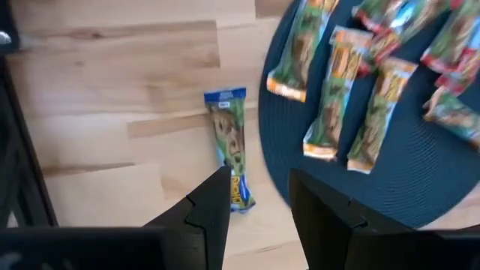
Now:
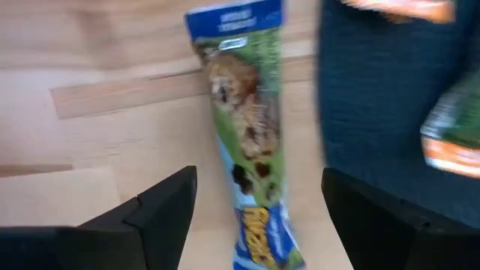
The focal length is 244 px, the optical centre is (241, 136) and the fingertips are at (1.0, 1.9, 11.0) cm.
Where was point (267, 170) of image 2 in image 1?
[239, 159]
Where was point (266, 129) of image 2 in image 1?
[238, 141]
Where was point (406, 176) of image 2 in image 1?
[297, 160]
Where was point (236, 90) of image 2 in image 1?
[226, 125]
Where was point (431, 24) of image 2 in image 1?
[301, 101]
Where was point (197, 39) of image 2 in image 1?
[207, 101]
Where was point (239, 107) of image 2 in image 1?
[228, 133]
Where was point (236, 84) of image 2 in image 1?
[226, 123]
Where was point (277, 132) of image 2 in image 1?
[242, 142]
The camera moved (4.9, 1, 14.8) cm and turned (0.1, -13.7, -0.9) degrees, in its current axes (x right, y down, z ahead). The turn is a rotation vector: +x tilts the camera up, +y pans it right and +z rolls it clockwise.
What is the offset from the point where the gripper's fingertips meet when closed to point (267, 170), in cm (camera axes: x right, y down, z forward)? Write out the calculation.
Same point in image 1: (239, 159)
Lens distortion: small
Without the rotation = (239, 159) rotated by (-0.1, 13.7, 0.9) degrees = (298, 160)
Shift in x = 298 − 267 = 31 px
Pixels from centre = 298 − 241 = 57 px
Depth = (focal length × move right − pixels from centre × move ahead) ÷ shift = (244 × 4.9 − 57 × 14.8) ÷ 31 = (1195.6 − 843.6) ÷ 31 = 352 ÷ 31 = 11.4 cm
Right of the camera = (x − centre x) × depth ÷ focal length = (267 − 241) × 11.4 ÷ 244 = 1.2 cm
Down from the camera = (y − centre y) × depth ÷ focal length = (170 − 136) × 11.4 ÷ 244 = 1.6 cm
Offset = (right, down, depth) − fingertips = (1.2, 1.6, 11.4) − (1.0, 1.9, 11.0) = (0.2, -0.3, 0.4) cm
Between the fingers? maybe
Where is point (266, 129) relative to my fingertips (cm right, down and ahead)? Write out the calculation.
Same point in image 1: (238, 141)
Lens distortion: small
Without the rotation = (238, 141) rotated by (-0.1, 13.7, 0.9) degrees = (297, 142)
Shift in x = 297 − 266 = 31 px
Pixels from centre = 297 − 241 = 56 px
Depth = (focal length × move right − pixels from centre × move ahead) ÷ shift = (244 × 4.9 − 56 × 14.8) ÷ 31 = (1195.6 − 828.8) ÷ 31 = 366.8 ÷ 31 = 11.8 cm
Right of the camera = (x − centre x) × depth ÷ focal length = (266 − 241) × 11.8 ÷ 244 = 1.2 cm
Down from the camera = (y − centre y) × depth ÷ focal length = (129 − 136) × 11.8 ÷ 244 = -0.3 cm
Offset = (right, down, depth) − fingertips = (1.2, -0.3, 11.8) − (1.0, 1.9, 11.0) = (0.2, -2.2, 0.8) cm
Between the fingers? no
